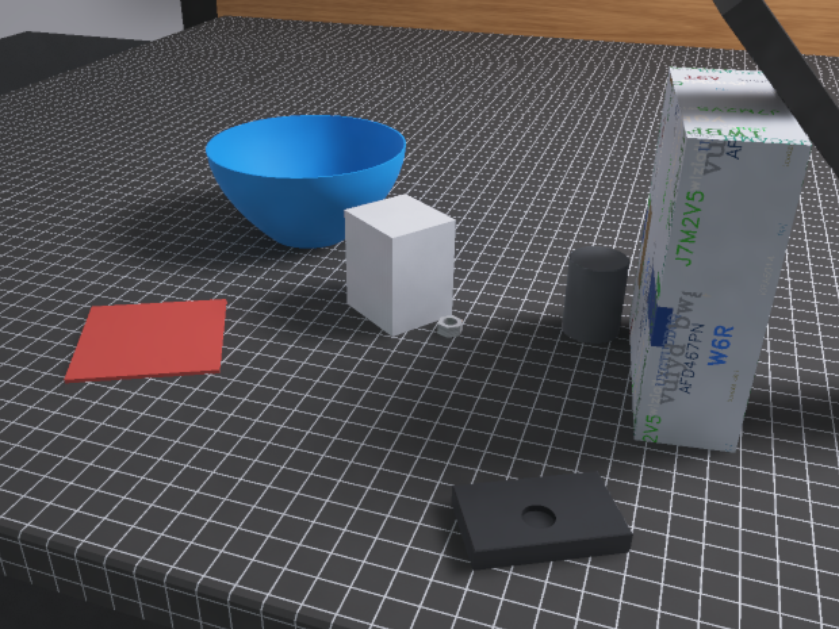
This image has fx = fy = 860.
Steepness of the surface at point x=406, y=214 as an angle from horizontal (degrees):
0°
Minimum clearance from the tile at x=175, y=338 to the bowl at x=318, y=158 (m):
0.07 meters
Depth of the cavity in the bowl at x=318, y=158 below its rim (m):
0.06 meters
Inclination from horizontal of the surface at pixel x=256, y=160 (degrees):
63°
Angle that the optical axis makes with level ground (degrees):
29°
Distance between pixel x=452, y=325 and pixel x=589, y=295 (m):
0.08 meters
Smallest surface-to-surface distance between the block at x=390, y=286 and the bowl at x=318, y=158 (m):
0.04 meters
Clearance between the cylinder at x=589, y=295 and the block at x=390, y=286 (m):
0.06 meters
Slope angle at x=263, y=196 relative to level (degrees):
71°
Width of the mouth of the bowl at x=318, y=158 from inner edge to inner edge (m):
0.13 meters
